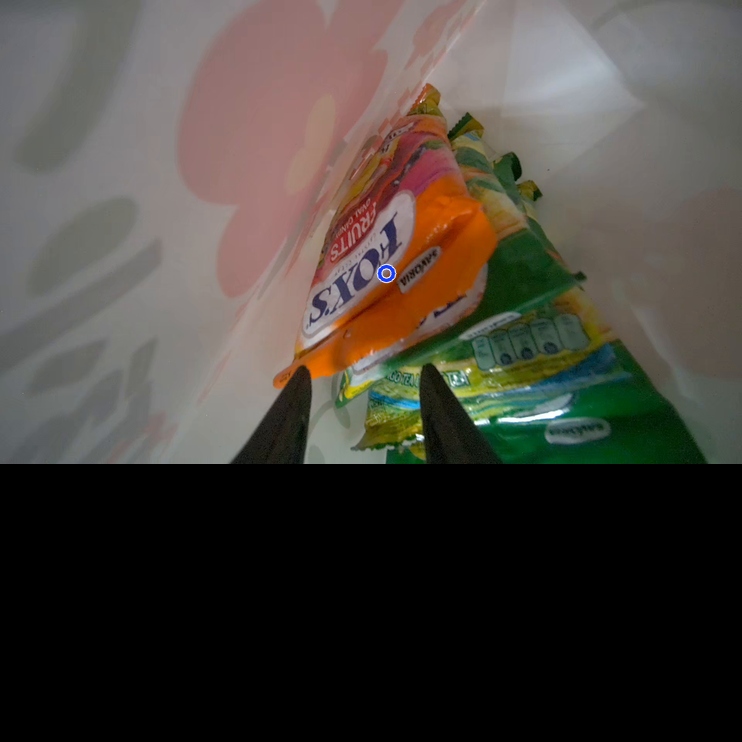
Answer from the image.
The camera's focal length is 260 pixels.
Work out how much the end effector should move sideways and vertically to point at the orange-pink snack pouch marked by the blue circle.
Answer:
1.0 cm right, then 2.4 cm up
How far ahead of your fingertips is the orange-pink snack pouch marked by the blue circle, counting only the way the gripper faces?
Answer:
2.8 cm
